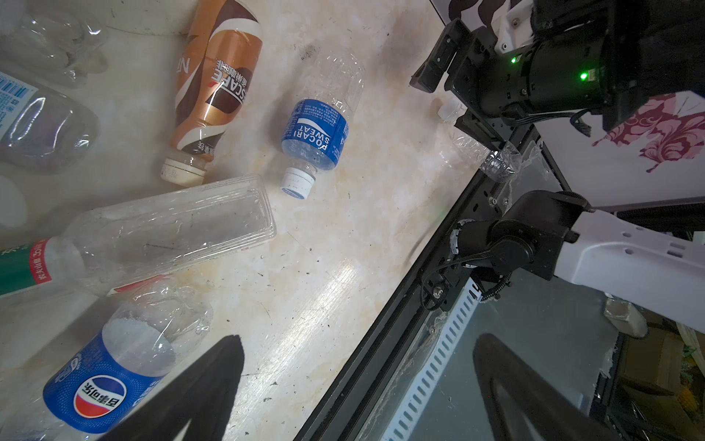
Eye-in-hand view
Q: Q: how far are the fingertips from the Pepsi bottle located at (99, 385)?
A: Close to 0.193 meters.
